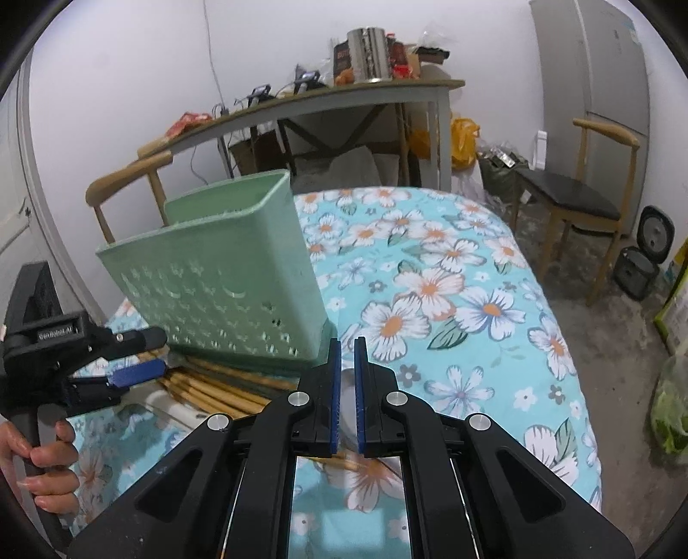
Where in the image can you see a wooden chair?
[129,181]

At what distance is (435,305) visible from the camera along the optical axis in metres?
0.222

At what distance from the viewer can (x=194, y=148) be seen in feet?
3.844

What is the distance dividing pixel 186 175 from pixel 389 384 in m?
1.647

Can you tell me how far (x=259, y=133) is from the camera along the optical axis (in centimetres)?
142.8

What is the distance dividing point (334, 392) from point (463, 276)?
0.205m

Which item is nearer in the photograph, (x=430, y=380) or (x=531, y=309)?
(x=430, y=380)

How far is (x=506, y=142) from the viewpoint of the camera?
1.341m

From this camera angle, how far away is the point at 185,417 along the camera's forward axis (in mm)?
166

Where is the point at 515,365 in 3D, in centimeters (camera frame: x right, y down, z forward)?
(12.1, 6.1, 16.1)

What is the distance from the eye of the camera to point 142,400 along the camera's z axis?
0.177 m

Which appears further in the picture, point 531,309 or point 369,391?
point 531,309

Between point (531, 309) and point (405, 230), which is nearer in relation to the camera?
point (531, 309)

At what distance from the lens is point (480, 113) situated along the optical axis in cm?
139.3

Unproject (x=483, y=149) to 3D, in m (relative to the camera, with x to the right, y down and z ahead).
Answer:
(0.841, -0.847, 1.379)

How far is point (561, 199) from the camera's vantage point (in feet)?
1.912

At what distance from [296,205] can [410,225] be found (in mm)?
196

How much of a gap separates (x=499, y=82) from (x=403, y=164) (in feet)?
3.557

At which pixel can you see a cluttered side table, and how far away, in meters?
[327, 99], 0.534 meters
